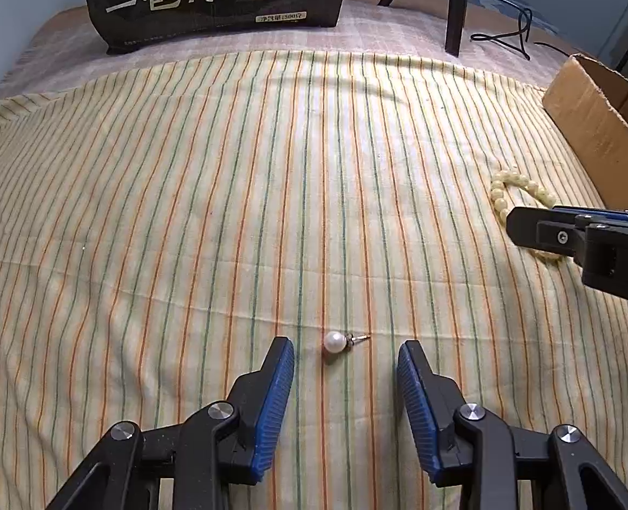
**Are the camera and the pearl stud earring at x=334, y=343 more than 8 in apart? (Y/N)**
N

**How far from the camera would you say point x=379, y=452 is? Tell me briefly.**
Point x=379, y=452 sits 4.2 in from the camera.

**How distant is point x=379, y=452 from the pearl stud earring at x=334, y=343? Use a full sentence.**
The actual distance between the pearl stud earring at x=334, y=343 and point x=379, y=452 is close to 1.8 in.

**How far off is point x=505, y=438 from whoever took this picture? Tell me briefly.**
In camera coordinates, point x=505, y=438 has a depth of 2.3 in.

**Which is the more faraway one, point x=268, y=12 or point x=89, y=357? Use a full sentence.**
Of point x=268, y=12 and point x=89, y=357, the one with the larger depth is point x=268, y=12.

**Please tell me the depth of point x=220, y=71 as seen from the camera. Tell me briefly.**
Point x=220, y=71 has a depth from the camera of 8.2 in.

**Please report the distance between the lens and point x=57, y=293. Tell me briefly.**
The depth of point x=57, y=293 is 5.0 in.

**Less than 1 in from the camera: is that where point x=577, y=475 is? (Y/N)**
N

